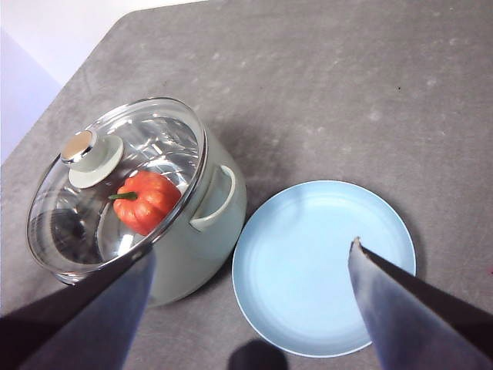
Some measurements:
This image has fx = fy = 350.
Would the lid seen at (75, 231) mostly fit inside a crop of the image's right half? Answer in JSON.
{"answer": "no"}
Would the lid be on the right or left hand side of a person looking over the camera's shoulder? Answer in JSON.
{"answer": "left"}
